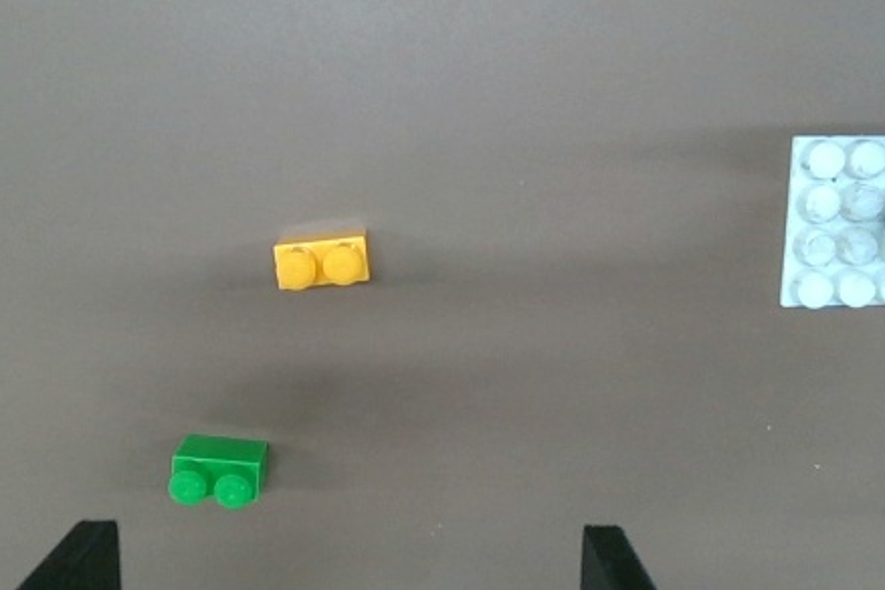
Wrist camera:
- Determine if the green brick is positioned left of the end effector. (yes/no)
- Yes
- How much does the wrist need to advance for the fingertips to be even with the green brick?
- 38.4 centimetres
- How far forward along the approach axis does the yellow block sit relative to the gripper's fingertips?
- 36.9 centimetres
